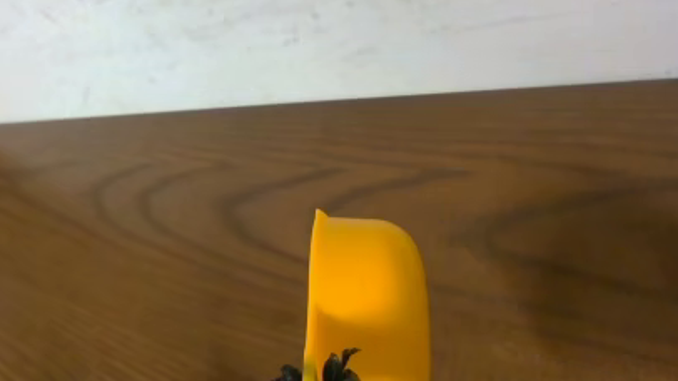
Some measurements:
<question>Give me the depth of the spot at (473, 131). Give it in mm.</question>
<answer>346 millimeters.</answer>
<question>What is the distance between the camera and the spot at (623, 32) (mm)?</question>
<answer>293 millimeters.</answer>
<question>If I drew a straight line from the spot at (64, 77) to the spot at (496, 187), how long would it be (mm)?</question>
<answer>483 millimeters.</answer>
<question>I want the one farther from the camera, the spot at (358, 104) or the spot at (496, 187).</question>
<answer>The spot at (358, 104).</answer>
<question>How far is the spot at (563, 321) from where the picture was taken (mm)?</question>
<answer>255 millimeters.</answer>
<question>How far back from the lens is the spot at (30, 226) (mm)?</question>
<answer>557 millimeters.</answer>
